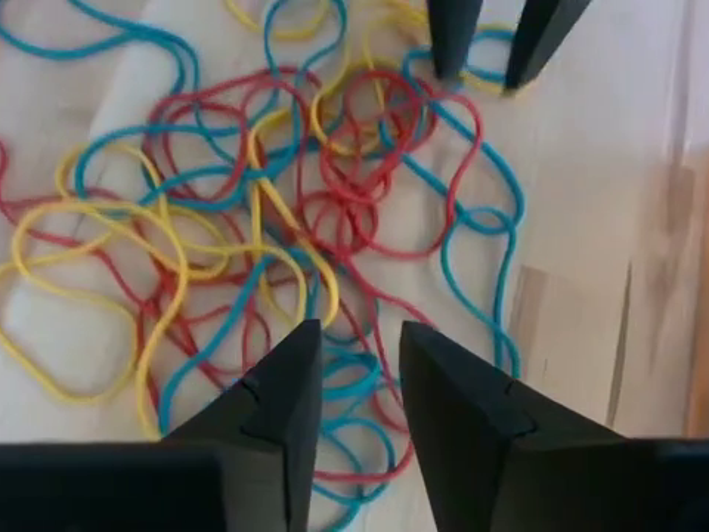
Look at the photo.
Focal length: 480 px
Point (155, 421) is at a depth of 160 mm.
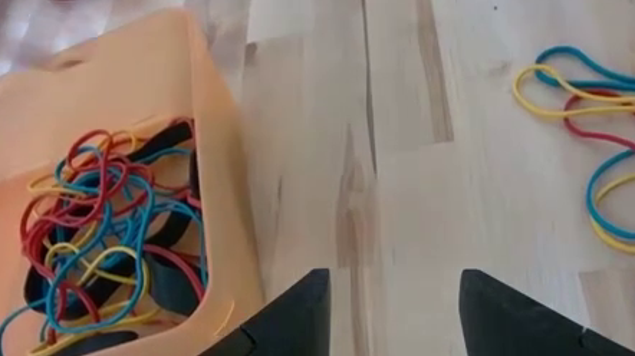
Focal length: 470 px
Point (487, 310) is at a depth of 84 mm.
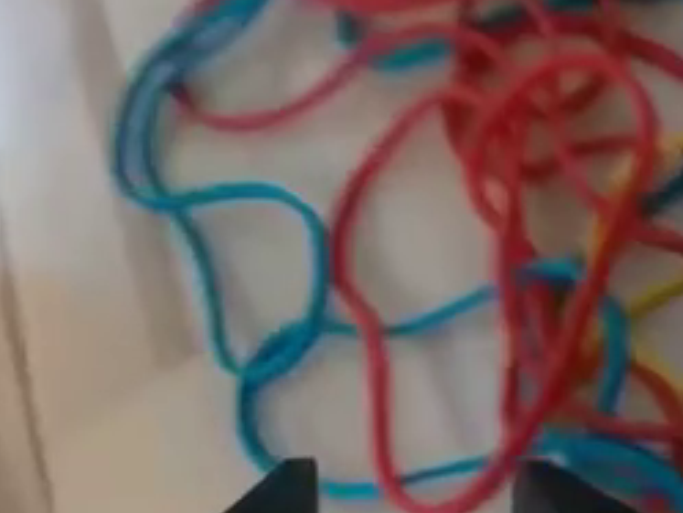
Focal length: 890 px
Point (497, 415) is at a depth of 129 mm.
